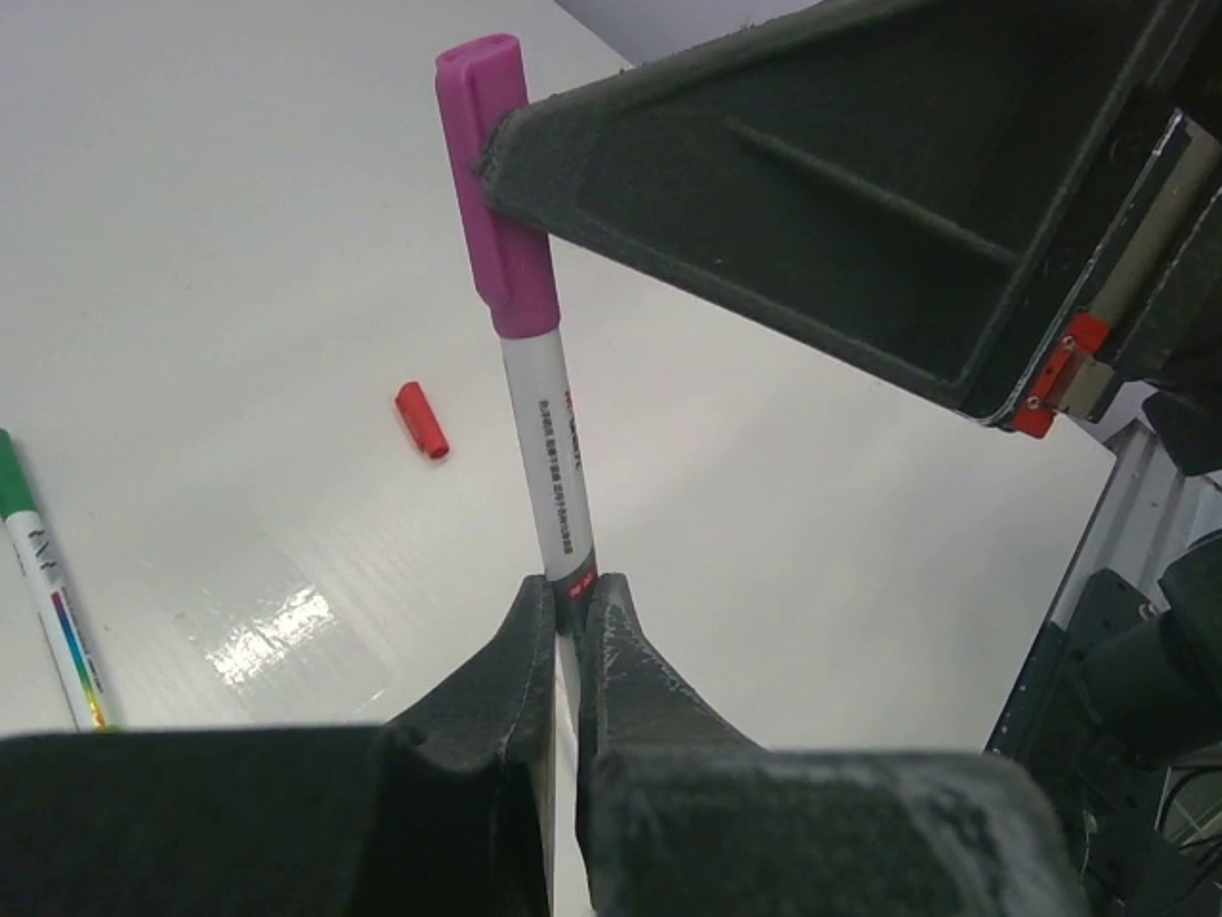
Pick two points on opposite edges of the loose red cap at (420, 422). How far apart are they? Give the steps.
Real span ≈ 4.5 cm
Endpoints: (401, 384), (440, 461)
Span in the image = √((440 − 401)² + (461 − 384)²) = 86 px
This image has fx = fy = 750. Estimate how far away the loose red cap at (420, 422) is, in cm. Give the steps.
Depth = focal length × real span / span in the image = 750 × 4.5 / 86 = 39.2 cm
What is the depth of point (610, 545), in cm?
36.7
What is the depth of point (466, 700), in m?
0.086
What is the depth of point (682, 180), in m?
0.108
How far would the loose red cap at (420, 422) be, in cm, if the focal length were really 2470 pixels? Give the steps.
Depth = focal length × real span / span in the image = 2470 × 4.5 / 86 = 129.2 cm
